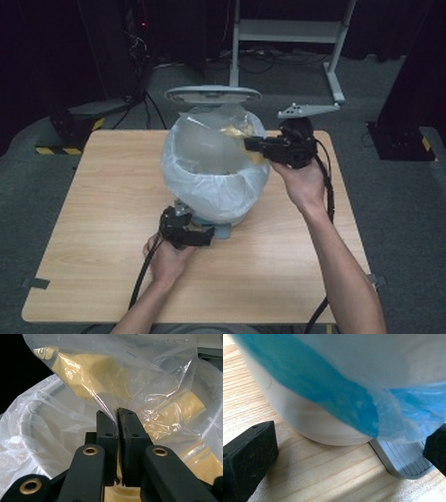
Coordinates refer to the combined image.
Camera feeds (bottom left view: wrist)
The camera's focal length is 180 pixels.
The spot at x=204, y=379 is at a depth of 8.0 in.
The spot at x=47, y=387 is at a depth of 9.0 in.
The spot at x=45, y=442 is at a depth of 8.0 in.
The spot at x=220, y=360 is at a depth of 65.8 in.
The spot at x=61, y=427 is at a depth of 9.4 in.
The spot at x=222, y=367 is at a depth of 62.9 in.
